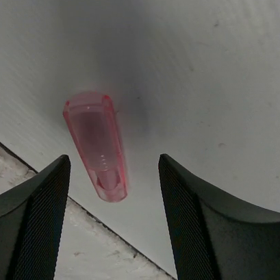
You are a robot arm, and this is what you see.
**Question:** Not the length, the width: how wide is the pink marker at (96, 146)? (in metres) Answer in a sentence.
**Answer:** The pink marker at (96, 146) is approximately 0.026m in width.

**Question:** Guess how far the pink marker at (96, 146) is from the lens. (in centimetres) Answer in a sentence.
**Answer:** The estimated depth of the pink marker at (96, 146) from the camera is 15.5cm.

